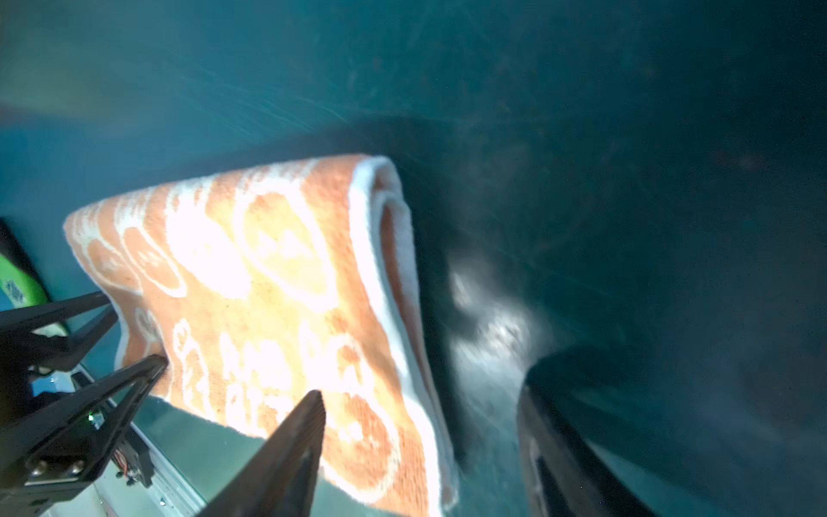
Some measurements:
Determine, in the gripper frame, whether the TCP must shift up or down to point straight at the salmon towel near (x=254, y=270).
up
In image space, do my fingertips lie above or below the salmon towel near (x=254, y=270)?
below
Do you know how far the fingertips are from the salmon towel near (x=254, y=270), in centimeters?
7.8 centimeters
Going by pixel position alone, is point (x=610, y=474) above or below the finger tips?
below
